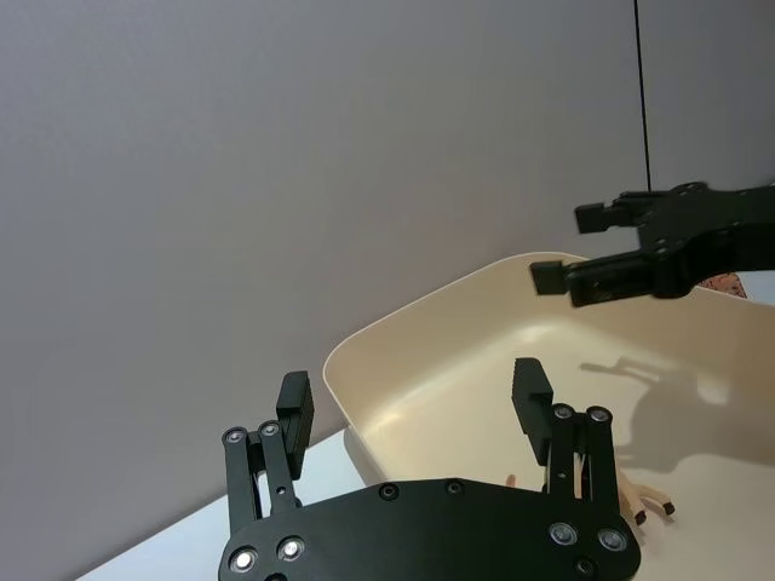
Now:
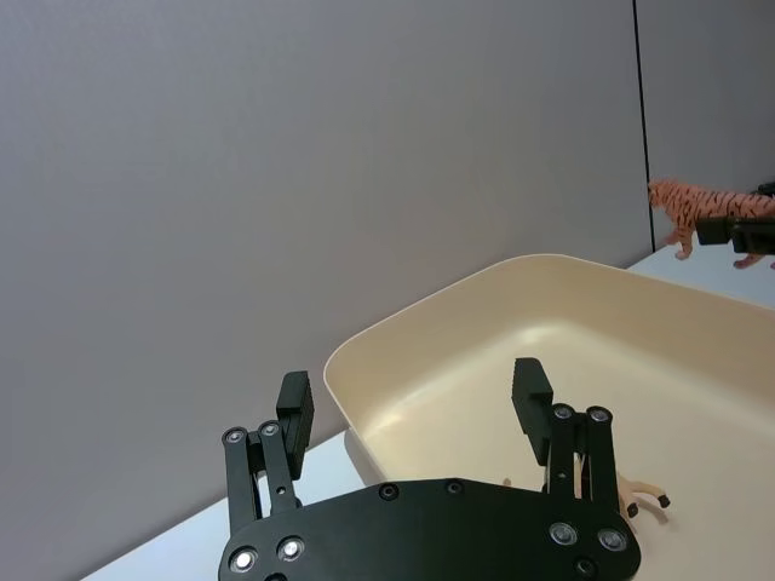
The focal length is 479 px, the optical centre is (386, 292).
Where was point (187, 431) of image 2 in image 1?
[185, 430]
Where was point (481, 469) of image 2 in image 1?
[479, 467]
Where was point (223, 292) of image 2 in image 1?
[221, 291]
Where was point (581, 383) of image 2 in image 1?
[582, 382]
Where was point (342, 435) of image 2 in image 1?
[341, 433]
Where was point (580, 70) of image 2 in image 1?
[579, 68]
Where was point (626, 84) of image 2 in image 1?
[625, 81]
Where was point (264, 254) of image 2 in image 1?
[262, 253]
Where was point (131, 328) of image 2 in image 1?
[128, 327]
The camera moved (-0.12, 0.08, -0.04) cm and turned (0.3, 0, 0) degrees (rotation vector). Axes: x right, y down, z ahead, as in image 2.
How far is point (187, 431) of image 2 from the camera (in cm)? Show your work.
Same point in image 1: (185, 430)
Lens distortion: small
Corrected for the turn = (185, 430) rotated by (-0.3, 0, 0) degrees = (185, 433)
Disparity in x = 185 − 187 = -2 px, too small to triangulate
Depth by eye ≈ 36.4 cm
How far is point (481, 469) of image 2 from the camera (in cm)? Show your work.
Same point in image 1: (479, 467)
Lens distortion: small
Corrected for the turn = (479, 467) rotated by (-0.3, 0, 0) degrees = (479, 470)
Disparity in x = 479 − 481 = -2 px, too small to triangulate
Depth by eye ≈ 33.0 cm
